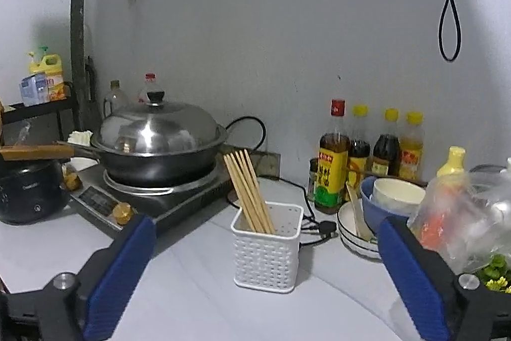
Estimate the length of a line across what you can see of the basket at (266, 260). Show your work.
Real size ≈ 9.5 cm
Edge pixels: (234, 243), (298, 249)
Size in the image = √((298 − 234)² + (249 − 243)²) = 64 px
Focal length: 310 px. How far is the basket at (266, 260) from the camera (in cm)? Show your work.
Depth = focal length × real size ÷ size in the image = 310 × 9.5 ÷ 64 = 46.0 cm
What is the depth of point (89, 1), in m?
1.135
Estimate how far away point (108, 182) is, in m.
0.625
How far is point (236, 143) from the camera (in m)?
0.924
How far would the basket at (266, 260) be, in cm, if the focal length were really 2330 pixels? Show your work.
Depth = focal length × real size ÷ size in the image = 2330 × 9.5 ÷ 64 = 345.9 cm
